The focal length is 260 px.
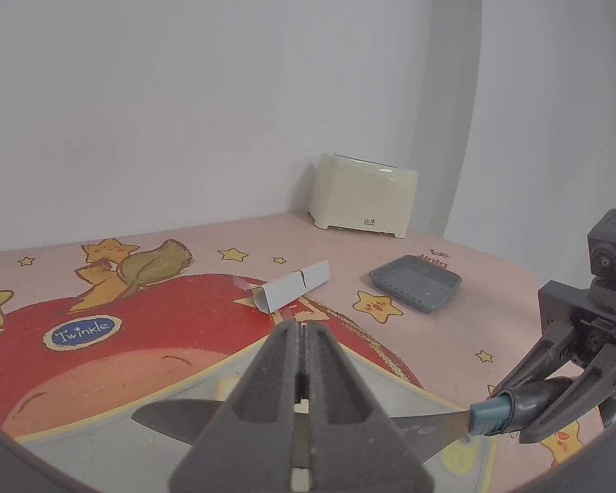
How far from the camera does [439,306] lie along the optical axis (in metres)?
0.288

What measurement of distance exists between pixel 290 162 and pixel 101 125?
14.16 inches

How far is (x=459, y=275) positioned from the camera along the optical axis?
0.414 m

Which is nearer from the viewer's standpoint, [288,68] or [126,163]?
[126,163]

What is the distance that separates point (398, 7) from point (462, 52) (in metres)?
0.301

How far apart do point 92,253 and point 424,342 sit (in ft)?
1.181

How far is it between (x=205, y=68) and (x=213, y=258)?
263 mm

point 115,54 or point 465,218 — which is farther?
point 465,218

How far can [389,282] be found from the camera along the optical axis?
33.6cm

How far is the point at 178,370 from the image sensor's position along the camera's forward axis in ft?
0.511

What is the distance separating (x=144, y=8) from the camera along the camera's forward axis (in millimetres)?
182

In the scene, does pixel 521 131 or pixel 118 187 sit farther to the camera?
pixel 521 131

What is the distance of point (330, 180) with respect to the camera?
48.0 cm

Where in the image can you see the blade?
(430,429)

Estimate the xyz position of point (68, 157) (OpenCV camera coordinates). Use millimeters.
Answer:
(-260, -84, 199)

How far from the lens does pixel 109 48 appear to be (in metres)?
0.180

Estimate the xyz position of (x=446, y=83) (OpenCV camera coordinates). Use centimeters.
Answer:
(53.5, -58.6, 76.6)

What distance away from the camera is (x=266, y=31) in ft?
1.089
